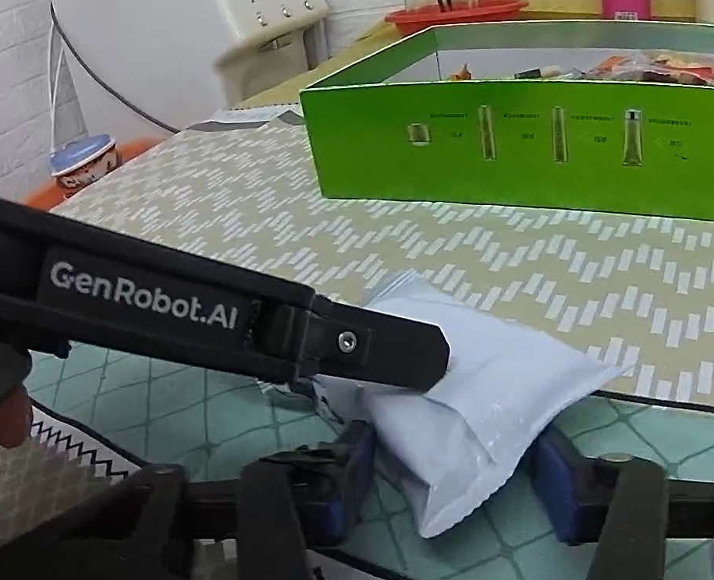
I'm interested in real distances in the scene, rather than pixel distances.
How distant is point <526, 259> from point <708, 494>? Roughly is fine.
about 18 cm
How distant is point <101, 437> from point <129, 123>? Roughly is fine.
about 85 cm
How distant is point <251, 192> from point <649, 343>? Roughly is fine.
about 28 cm
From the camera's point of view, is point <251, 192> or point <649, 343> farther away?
point <251, 192>
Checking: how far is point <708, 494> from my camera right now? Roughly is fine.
about 8 cm
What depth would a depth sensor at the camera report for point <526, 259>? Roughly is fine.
about 25 cm
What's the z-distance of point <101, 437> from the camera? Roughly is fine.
about 21 cm
